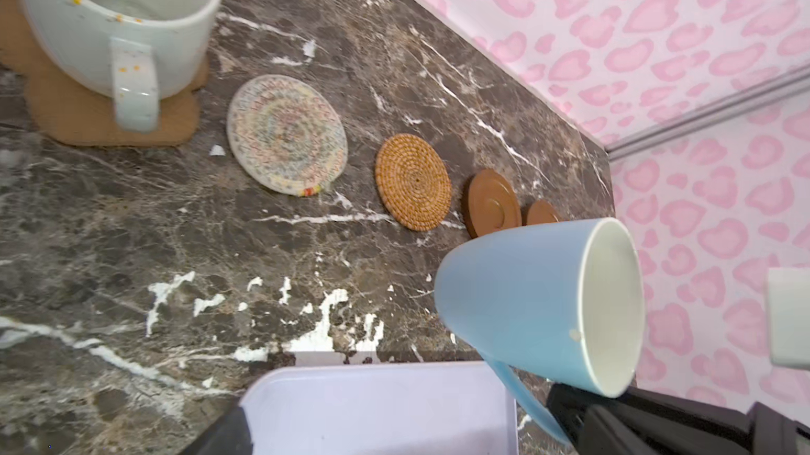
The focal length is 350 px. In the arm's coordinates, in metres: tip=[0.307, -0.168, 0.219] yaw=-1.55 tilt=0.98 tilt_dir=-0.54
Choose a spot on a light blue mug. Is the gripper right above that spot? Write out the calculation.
Light blue mug: pixel (533, 304)
Where the gripper would land: (221, 381)
Error right in the picture ≈ 0.090 m
Error up in the picture ≈ 0.037 m
Picture right, in the arm's axes = (cos(yaw), sin(yaw)) = (cos(-1.55), sin(-1.55)) = (0.021, -1.000)
Picture up, in the arm's axes = (-sin(yaw), cos(yaw)) = (1.000, 0.021)
Move = error right · picture right + error up · picture up = 0.090 · (0.021, -1.000) + 0.037 · (1.000, 0.021) = (0.039, -0.089) m
Target = tip + move = (0.307, -0.168) + (0.039, -0.089) = (0.346, -0.257) m
Distance to move = √(0.039² + (-0.089)²) = 0.097 m
Lined up (within 0.02 m)? 0.097 ≥ 0.02, so no
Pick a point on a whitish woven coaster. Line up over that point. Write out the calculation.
Whitish woven coaster: pixel (286, 134)
Where the gripper would land: (221, 381)
Error right in the picture ≈ 0.022 m
Error up in the picture ≈ 0.188 m
Picture right, in the arm's axes = (cos(yaw), sin(yaw)) = (cos(-1.55), sin(-1.55)) = (0.021, -1.000)
Picture up, in the arm's axes = (-sin(yaw), cos(yaw)) = (1.000, 0.021)
Move = error right · picture right + error up · picture up = 0.022 · (0.021, -1.000) + 0.188 · (1.000, 0.021) = (0.188, -0.018) m
Target = tip + move = (0.307, -0.168) + (0.188, -0.018) = (0.495, -0.186) m
Distance to move = √(0.188² + (-0.018)²) = 0.189 m
Already lined up (within 0.02 m)? 0.189 ≥ 0.02, so no
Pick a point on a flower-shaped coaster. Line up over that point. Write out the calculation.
Flower-shaped coaster: pixel (74, 115)
Where the gripper would land: (221, 381)
Error right in the picture ≈ -0.109 m
Error up in the picture ≈ 0.152 m
Picture right, in the arm's axes = (cos(yaw), sin(yaw)) = (cos(-1.55), sin(-1.55)) = (0.021, -1.000)
Picture up, in the arm's axes = (-sin(yaw), cos(yaw)) = (1.000, 0.021)
Move = error right · picture right + error up · picture up = -0.109 · (0.021, -1.000) + 0.152 · (1.000, 0.021) = (0.150, 0.112) m
Target = tip + move = (0.307, -0.168) + (0.150, 0.112) = (0.457, -0.056) m
Distance to move = √(0.150² + 0.112²) = 0.187 m
Already lined up (within 0.02 m)? 0.187 ≥ 0.02, so no
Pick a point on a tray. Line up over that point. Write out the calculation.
Tray: pixel (358, 444)
Where the gripper would land: (221, 381)
Error right in the picture ≈ 0.112 m
Error up in the picture ≈ -0.052 m
Picture right, in the arm's axes = (cos(yaw), sin(yaw)) = (cos(-1.55), sin(-1.55)) = (0.021, -1.000)
Picture up, in the arm's axes = (-sin(yaw), cos(yaw)) = (1.000, 0.021)
Move = error right · picture right + error up · picture up = 0.112 · (0.021, -1.000) + (-0.052) · (1.000, 0.021) = (-0.050, -0.113) m
Target = tip + move = (0.307, -0.168) + (-0.050, -0.113) = (0.257, -0.281) m
Distance to move = √((-0.050)² + (-0.113)²) = 0.124 m
Already lined up (within 0.02 m)? 0.124 ≥ 0.02, so no
